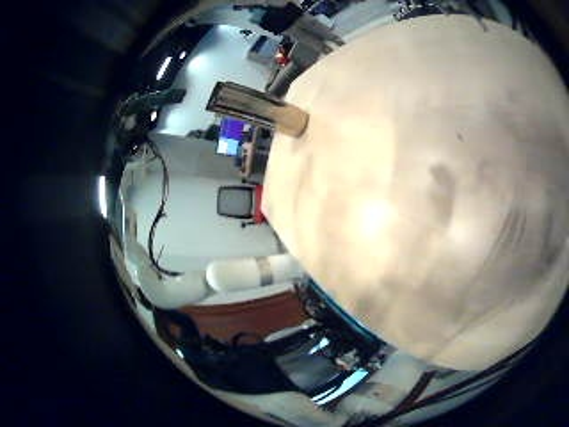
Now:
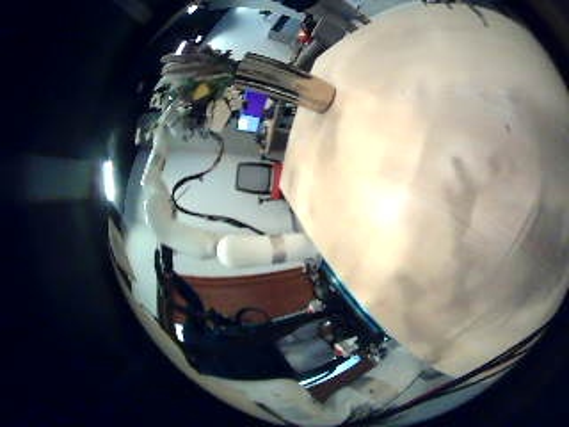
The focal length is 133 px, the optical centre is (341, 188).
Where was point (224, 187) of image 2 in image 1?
[206, 213]
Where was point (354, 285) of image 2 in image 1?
[340, 296]
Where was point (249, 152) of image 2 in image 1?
[230, 175]
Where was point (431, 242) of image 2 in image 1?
[402, 249]
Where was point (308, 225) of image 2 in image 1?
[292, 246]
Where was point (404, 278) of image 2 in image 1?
[384, 284]
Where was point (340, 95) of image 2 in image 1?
[314, 119]
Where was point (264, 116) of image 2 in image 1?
[242, 139]
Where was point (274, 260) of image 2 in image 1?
[262, 282]
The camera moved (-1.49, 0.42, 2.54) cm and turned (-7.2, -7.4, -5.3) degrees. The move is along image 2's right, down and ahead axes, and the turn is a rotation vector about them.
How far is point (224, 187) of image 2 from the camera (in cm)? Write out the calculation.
In image 1: (206, 213)
Lens distortion: too large to triangulate
Depth ~ 166.6 cm
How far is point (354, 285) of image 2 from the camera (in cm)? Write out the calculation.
In image 1: (340, 296)
Lens distortion: too large to triangulate
Depth ~ 24.5 cm
